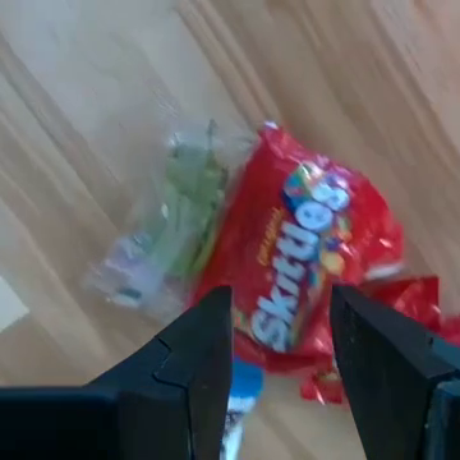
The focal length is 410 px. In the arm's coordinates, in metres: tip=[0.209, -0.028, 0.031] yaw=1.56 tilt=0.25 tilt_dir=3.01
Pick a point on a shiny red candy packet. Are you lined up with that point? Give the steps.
Shiny red candy packet: pixel (309, 230)
Spot straight below the gripper: (280, 281)
Offset right in the picture ≈ 0.009 m
Offset up in the picture ≈ 0.016 m
Picture right, in the arm's axes = (cos(yaw), sin(yaw)) = (cos(1.56), sin(1.56)) = (0.011, 1.000)
Picture up, in the arm's axes = (-sin(yaw), cos(yaw)) = (-1.000, 0.011)
Move = offset right * picture right + offset up * picture up = 0.009 * (0.011, 1.000) + 0.016 * (-1.000, 0.011) = (-0.016, 0.009) m
New position = tip + move = (0.209, -0.028) + (-0.016, 0.009) = (0.193, -0.019) m
Distance to move = sqrt((-0.016)^2 + 0.009^2) = 0.018 m
Lined up (within 0.02 m)? 0.018 < 0.02, so yes
